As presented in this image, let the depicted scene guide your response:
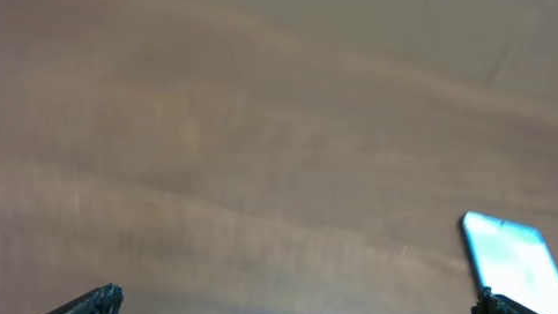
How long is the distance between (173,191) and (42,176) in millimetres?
86

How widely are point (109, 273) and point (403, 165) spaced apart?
10.55 inches

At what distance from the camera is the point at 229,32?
505mm

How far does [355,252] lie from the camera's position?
0.873ft

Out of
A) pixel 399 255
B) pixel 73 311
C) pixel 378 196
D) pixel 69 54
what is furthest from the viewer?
pixel 69 54

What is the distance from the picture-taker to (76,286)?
208 mm

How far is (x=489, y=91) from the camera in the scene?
56.0 cm

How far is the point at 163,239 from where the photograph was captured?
0.796ft

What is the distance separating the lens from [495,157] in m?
0.412

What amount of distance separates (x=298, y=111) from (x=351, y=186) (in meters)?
0.112

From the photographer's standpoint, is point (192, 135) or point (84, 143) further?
point (192, 135)

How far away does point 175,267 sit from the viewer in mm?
229

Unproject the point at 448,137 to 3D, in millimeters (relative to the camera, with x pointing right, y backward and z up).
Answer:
(196, -422, 22)

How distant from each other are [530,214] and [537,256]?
2.87 inches

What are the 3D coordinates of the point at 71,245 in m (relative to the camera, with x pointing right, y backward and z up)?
(-0.123, -0.226, -0.053)

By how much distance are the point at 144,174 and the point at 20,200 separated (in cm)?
7.6

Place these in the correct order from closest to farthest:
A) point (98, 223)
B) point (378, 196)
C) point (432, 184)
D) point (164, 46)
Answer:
point (98, 223)
point (378, 196)
point (432, 184)
point (164, 46)

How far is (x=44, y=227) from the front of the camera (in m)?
0.232

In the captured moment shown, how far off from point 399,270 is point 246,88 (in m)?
0.244

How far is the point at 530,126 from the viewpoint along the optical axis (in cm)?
49.9

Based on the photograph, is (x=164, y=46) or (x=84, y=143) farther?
(x=164, y=46)

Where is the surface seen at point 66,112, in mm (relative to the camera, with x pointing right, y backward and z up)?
(-172, -316, 36)

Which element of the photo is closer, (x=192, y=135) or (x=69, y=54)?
(x=192, y=135)
